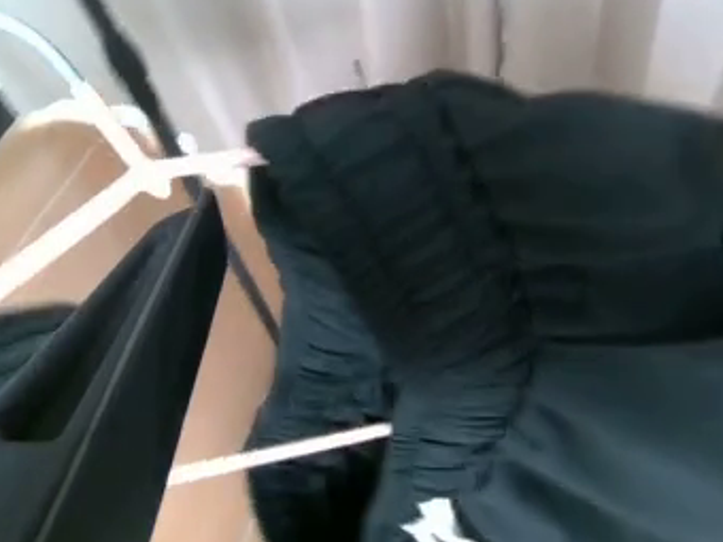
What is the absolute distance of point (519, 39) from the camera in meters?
0.934

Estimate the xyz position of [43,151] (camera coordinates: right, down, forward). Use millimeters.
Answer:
(-855, -322, 1904)

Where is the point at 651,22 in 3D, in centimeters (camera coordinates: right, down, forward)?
(36.9, -31.6, 82.6)

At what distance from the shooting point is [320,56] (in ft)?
3.707

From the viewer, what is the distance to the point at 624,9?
83.8 centimetres

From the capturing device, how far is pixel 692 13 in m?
0.808

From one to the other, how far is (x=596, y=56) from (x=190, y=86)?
802 mm

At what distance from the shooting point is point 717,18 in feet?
2.630

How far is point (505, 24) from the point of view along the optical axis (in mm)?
919

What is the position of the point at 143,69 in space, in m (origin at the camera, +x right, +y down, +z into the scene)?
(-0.275, -0.256, 0.882)

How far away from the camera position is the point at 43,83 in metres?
1.670

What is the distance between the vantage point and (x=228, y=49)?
122.2cm

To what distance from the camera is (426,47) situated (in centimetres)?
102.6
